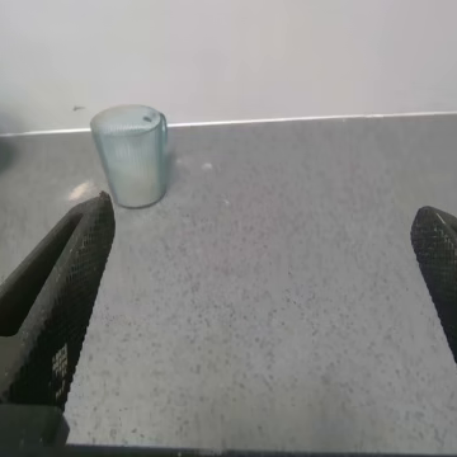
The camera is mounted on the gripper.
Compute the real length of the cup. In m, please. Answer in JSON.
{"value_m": 0.129}
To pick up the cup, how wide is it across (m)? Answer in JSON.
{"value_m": 0.075}
